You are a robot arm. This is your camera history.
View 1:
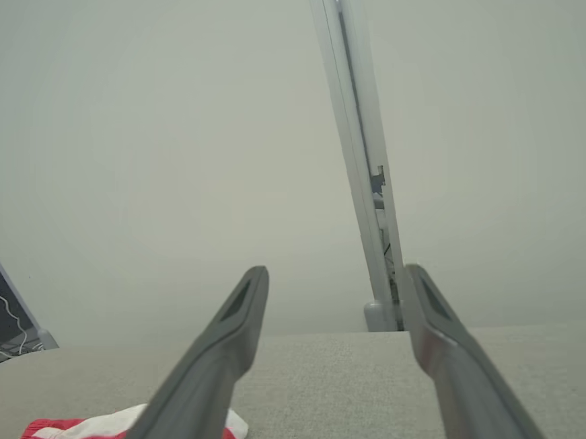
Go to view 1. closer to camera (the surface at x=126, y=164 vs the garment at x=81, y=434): The garment at x=81, y=434
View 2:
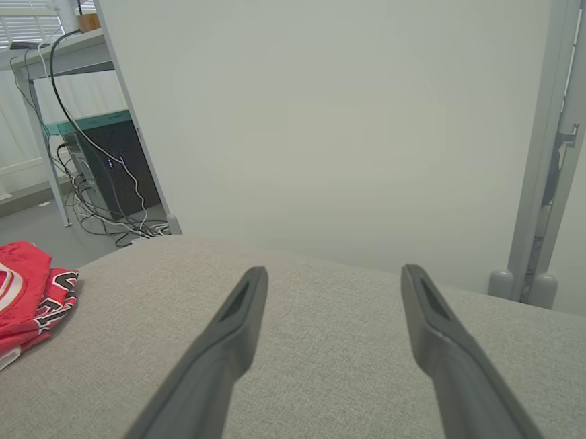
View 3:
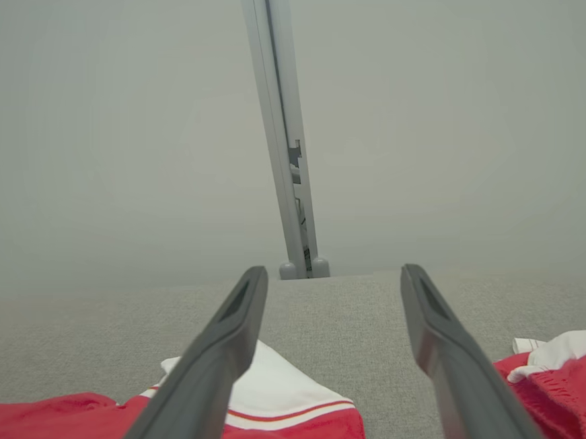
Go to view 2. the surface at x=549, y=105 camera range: 45.4 cm
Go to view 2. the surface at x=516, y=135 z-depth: 49.0 cm
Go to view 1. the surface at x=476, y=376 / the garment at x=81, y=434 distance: 30.6 cm
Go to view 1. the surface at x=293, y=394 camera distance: 29.3 cm
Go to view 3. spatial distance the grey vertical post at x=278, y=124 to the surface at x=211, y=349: 60.9 cm
